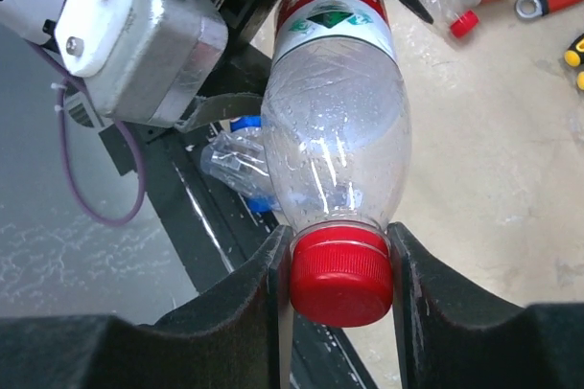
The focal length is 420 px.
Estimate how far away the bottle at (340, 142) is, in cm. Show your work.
Real size ≈ 5.4 cm
Opposite edges: (264, 147), (410, 138)
Apparent size = √((410 - 264)² + (147 - 138)²) = 146 px
Distance = focal length · real size / apparent size = 420 · 5.4 / 146 = 15.5 cm
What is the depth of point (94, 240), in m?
0.515
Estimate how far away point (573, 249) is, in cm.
47.3
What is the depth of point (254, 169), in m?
0.444
